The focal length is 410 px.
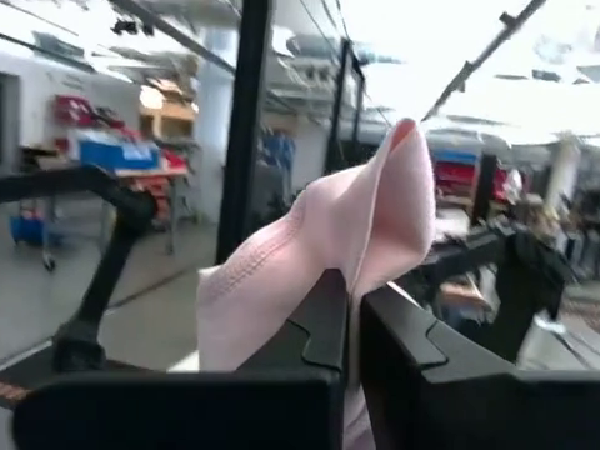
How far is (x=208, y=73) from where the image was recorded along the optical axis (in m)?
4.57

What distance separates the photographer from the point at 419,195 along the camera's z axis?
3.73 inches

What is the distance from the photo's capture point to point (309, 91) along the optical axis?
381.9 centimetres

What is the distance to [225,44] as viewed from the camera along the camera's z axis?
4.35 meters

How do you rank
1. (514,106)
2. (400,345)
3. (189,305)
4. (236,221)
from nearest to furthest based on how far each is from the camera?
(400,345) < (236,221) < (189,305) < (514,106)

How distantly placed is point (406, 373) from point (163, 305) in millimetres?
3285

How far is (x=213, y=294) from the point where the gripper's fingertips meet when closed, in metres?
0.04

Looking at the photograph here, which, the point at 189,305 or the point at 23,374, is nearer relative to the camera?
the point at 23,374

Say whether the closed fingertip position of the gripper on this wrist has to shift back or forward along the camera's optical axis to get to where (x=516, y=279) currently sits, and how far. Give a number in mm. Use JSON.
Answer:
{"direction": "forward", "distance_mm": 403}

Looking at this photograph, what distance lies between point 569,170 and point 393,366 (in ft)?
15.75

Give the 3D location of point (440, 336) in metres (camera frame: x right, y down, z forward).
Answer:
(0.024, 0.019, 0.068)

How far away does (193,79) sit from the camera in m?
4.62

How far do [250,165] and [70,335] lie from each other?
1.297 ft

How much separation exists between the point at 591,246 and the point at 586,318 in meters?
0.80

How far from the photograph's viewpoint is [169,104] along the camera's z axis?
4660 millimetres

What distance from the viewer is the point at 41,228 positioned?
12.806ft

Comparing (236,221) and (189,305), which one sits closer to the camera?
(236,221)

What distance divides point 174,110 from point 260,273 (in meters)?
4.97

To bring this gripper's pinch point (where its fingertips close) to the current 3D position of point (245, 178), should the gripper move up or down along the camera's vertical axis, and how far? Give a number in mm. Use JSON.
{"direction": "up", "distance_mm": 84}

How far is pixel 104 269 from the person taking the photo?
671mm

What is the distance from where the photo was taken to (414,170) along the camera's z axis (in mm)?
94

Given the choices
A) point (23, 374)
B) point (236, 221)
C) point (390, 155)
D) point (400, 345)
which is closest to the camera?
point (400, 345)

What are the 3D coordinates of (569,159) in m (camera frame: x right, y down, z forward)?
(2.684, -0.653, 3.988)

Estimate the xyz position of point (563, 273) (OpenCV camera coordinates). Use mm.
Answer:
(323, 59, 491)

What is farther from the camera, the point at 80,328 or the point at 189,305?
the point at 189,305

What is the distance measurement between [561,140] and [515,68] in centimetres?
86.2

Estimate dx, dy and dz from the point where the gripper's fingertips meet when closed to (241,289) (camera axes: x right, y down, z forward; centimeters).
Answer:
(-2.7, -0.1, 0.1)
